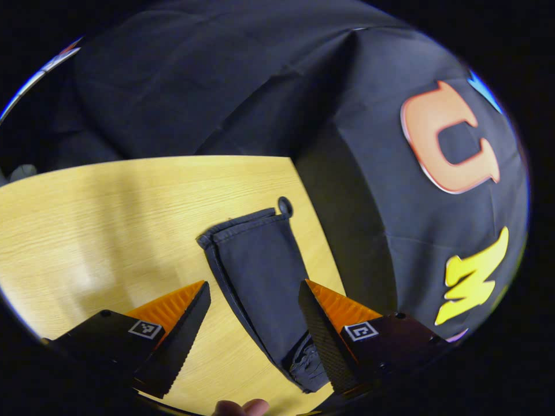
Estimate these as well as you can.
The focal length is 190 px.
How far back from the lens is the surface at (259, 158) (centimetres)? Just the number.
40.8

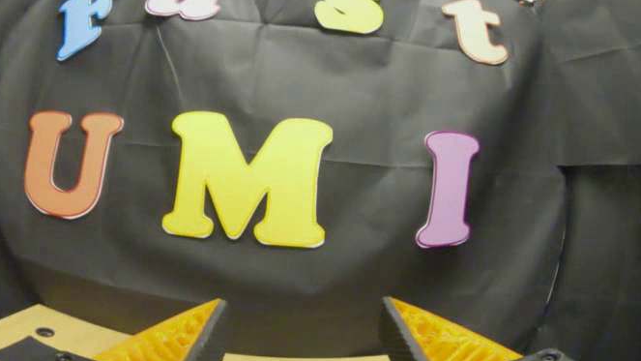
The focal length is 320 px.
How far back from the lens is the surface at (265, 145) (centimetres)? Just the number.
72.0

